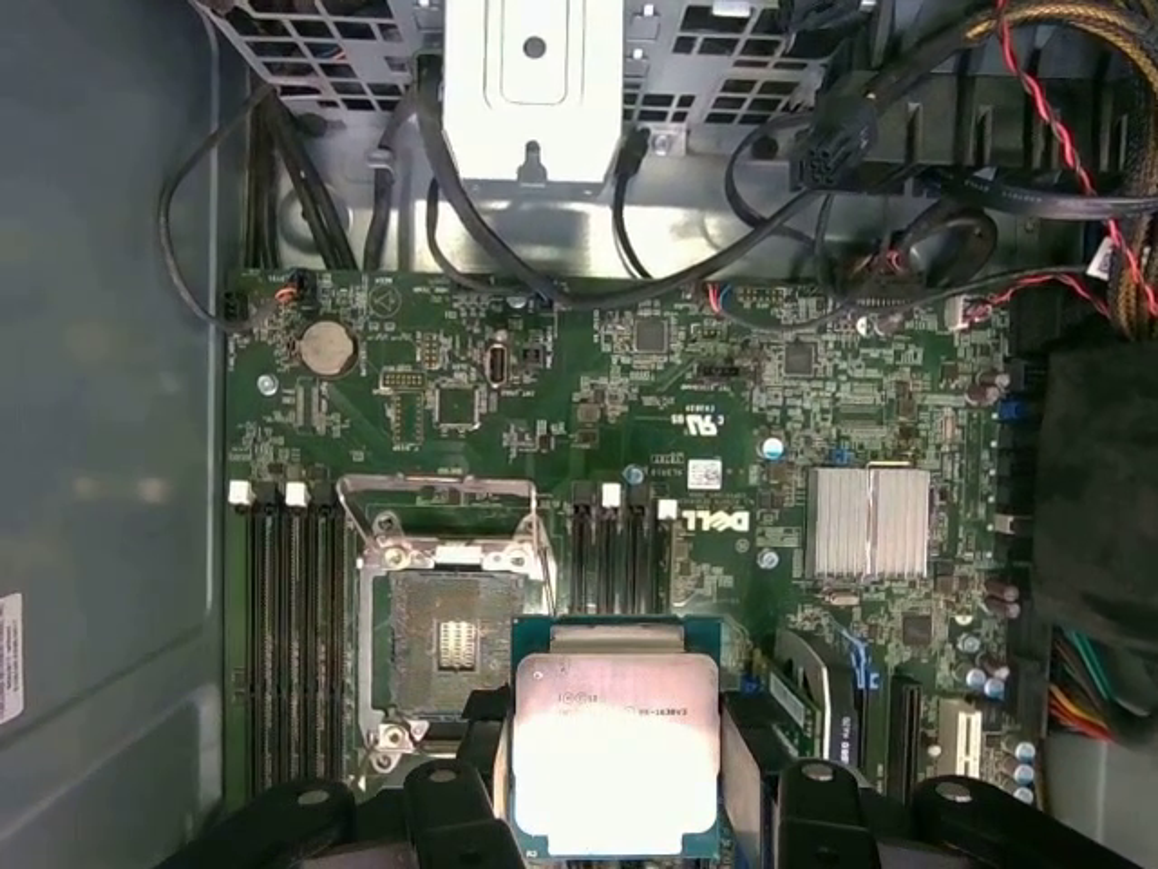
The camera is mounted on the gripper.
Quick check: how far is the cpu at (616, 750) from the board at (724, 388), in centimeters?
16.7 cm
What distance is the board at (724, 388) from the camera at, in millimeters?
282 mm
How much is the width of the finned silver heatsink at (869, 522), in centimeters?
4.5 cm
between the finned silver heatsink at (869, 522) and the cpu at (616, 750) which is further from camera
the finned silver heatsink
